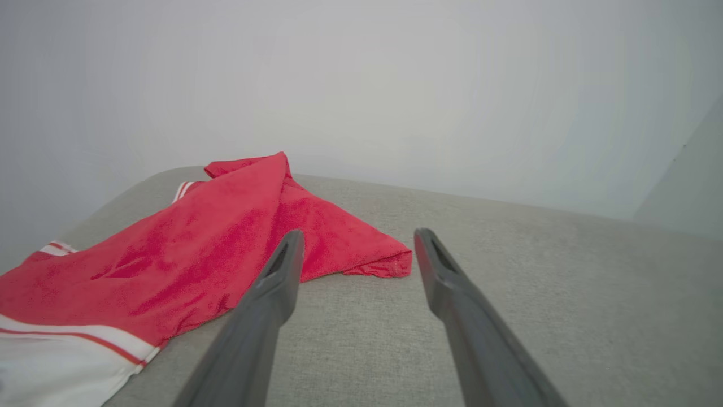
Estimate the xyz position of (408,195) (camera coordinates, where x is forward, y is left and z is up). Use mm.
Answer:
(428, -75, 0)

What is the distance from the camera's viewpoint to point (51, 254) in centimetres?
27.2

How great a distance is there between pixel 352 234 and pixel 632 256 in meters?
0.369

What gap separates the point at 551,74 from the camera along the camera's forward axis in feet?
1.658

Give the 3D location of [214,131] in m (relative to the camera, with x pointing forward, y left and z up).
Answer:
(0.566, 0.294, 0.129)

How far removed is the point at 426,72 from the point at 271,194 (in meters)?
0.377

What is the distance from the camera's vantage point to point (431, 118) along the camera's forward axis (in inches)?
21.44

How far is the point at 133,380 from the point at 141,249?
0.113 meters

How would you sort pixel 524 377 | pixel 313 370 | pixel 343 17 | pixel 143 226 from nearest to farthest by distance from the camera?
pixel 524 377 < pixel 313 370 < pixel 143 226 < pixel 343 17

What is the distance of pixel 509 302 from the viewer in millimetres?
262

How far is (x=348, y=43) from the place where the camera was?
0.483m

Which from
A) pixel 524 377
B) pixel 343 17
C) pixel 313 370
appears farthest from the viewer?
pixel 343 17

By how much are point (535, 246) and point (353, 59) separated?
41.0 centimetres

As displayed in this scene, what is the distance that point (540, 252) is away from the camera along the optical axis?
0.331 m

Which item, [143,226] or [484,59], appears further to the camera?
[484,59]

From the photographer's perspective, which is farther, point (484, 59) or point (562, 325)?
point (484, 59)

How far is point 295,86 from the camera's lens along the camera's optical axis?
51.9cm

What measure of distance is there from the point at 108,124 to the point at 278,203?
0.548m

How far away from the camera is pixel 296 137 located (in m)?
0.567

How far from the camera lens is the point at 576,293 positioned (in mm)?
279

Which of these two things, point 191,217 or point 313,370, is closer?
point 313,370

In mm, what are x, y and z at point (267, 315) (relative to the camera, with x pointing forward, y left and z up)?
(72, 24, -31)

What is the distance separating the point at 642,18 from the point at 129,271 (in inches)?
32.61
